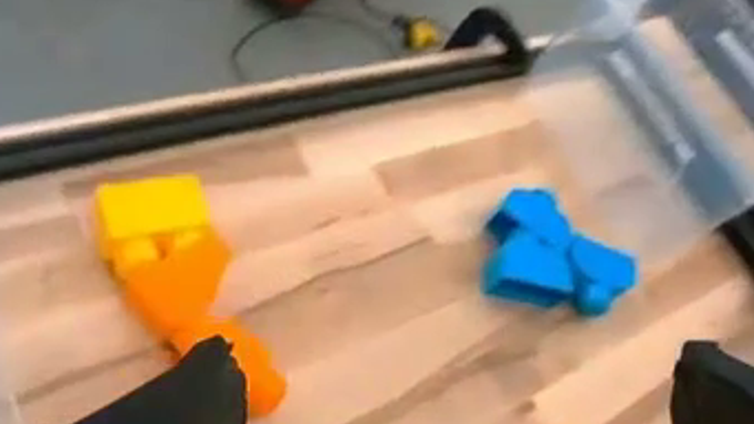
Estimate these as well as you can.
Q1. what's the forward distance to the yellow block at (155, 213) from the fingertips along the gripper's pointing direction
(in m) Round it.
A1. 0.33

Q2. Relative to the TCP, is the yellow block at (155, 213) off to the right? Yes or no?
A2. no

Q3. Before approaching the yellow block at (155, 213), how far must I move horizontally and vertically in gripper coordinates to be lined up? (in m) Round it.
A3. left: 0.16, down: 0.08

